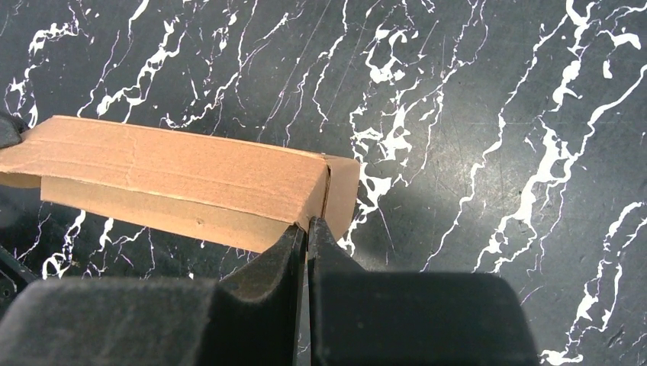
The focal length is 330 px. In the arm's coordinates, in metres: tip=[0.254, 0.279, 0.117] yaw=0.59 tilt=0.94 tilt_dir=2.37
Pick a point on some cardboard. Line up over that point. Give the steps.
Cardboard: at (217, 190)
Where the gripper would land: (350, 215)
Offset right in the picture ~ -0.039 m
Offset up in the picture ~ 0.017 m
Picture right, in the arm's axes = (cos(yaw), sin(yaw)) = (cos(0.59), sin(0.59)) = (0.831, 0.556)
Picture up, in the arm's axes = (-sin(yaw), cos(yaw)) = (-0.556, 0.831)
Move = offset right * picture right + offset up * picture up = -0.039 * (0.831, 0.556) + 0.017 * (-0.556, 0.831) = (-0.042, -0.008) m
New position = tip + move = (0.254, 0.279) + (-0.042, -0.008) = (0.212, 0.271) m
Length of the move = sqrt((-0.042)**2 + (-0.008)**2) = 0.043 m
Lined up before moving (within 0.02 m)? 0.043 >= 0.02, so no
